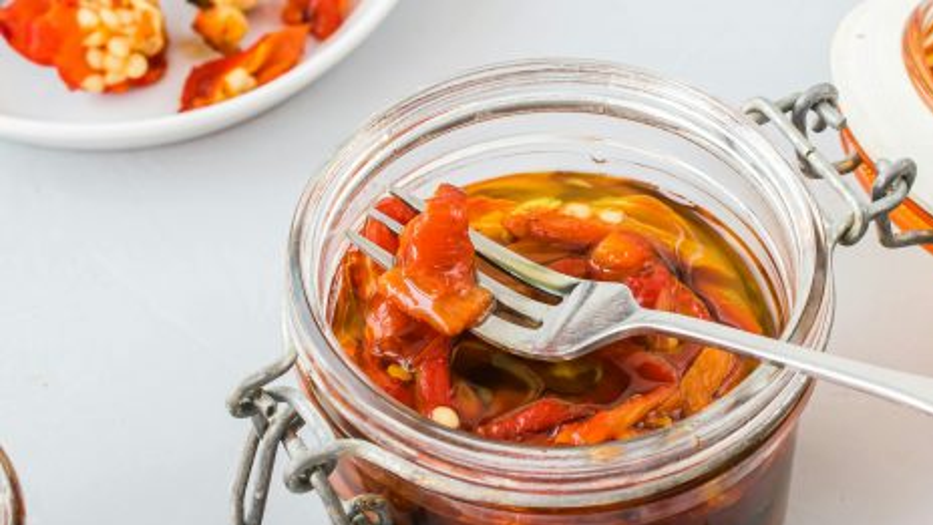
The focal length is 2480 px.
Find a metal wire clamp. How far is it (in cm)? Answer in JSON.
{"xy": [250, 511], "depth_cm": 45.7}
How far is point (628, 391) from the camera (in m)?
0.449
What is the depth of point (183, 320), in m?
0.541
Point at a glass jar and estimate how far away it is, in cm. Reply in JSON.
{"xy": [541, 507], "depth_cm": 42.3}
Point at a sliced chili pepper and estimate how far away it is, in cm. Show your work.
Location: (439, 268)
Opposite edges: (437, 190), (443, 334)
Span in the image = sqrt((443 - 437)**2 + (334 - 190)**2) = 144 px
Actual span ~ 2.6 cm
Distance from the camera = focal length * actual span / span in the image = 2480 * 2.6 / 144 = 44.8 cm
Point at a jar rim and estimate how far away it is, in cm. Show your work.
Location: (557, 461)
Opposite edges: (292, 280), (827, 316)
Span in the image = sqrt((827 - 292)**2 + (316 - 280)**2) = 536 px
Actual span ~ 9.4 cm
Distance from the camera = focal length * actual span / span in the image = 2480 * 9.4 / 536 = 43.5 cm
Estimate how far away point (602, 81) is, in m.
0.480
